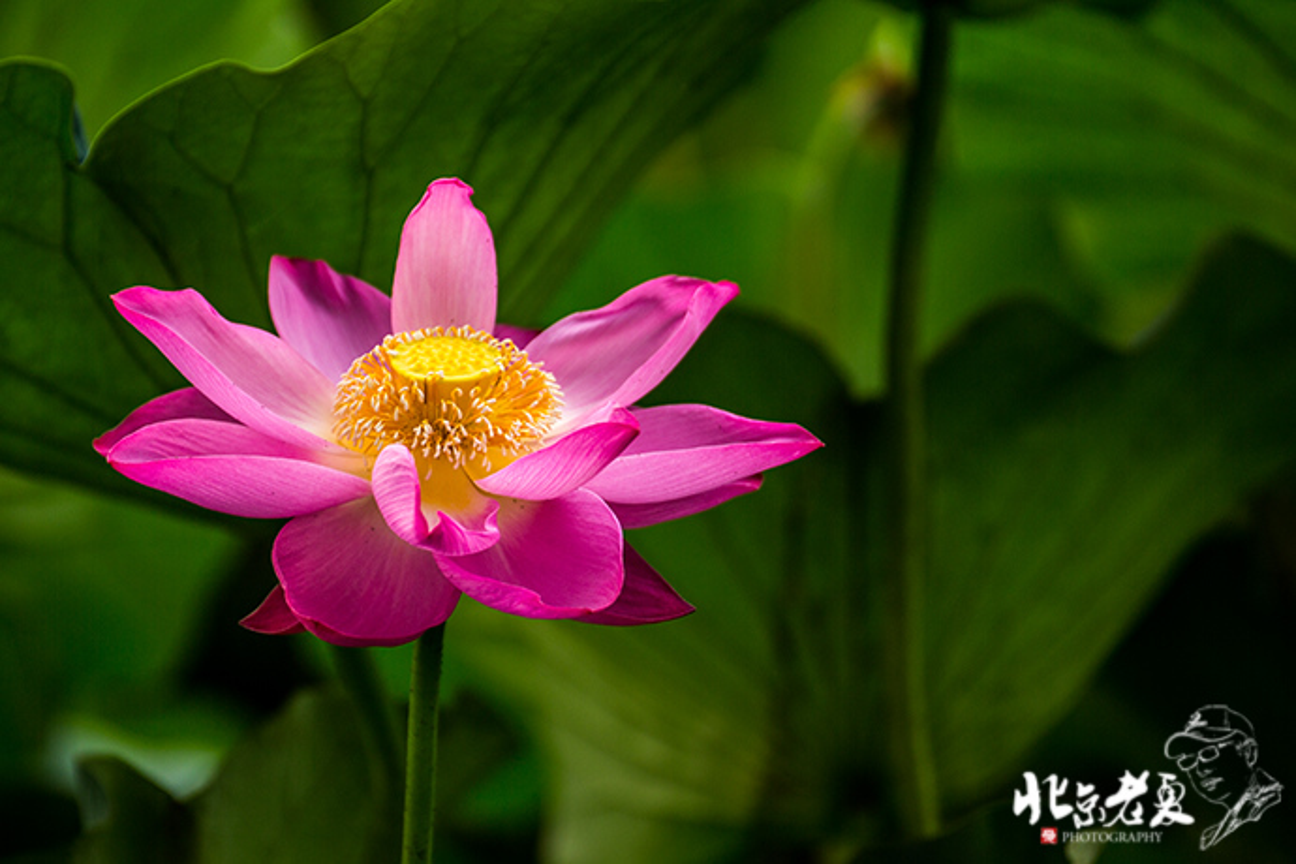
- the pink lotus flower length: 20.4 centimetres
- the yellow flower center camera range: 52.3 centimetres
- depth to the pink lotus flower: 52.2 centimetres
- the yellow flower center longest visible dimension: 6.7 centimetres
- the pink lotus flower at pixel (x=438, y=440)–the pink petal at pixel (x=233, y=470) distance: 7.7 centimetres
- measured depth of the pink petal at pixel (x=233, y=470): 46.1 centimetres
